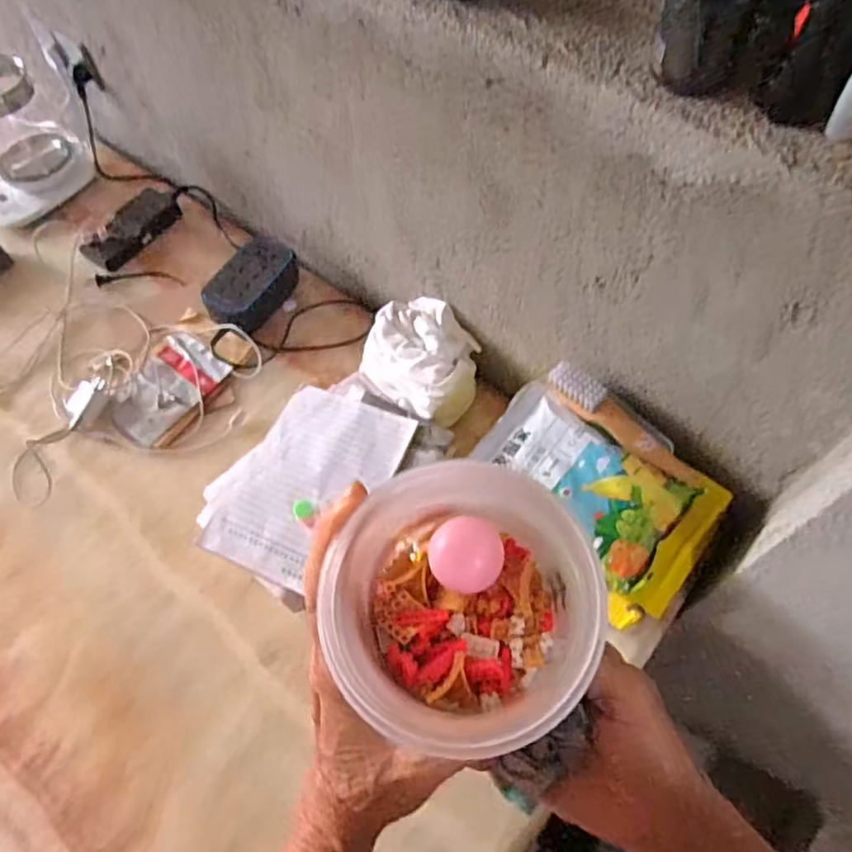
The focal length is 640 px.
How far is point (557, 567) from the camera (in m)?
0.21
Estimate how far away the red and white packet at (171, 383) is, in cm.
93.7
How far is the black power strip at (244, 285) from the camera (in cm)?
97.8
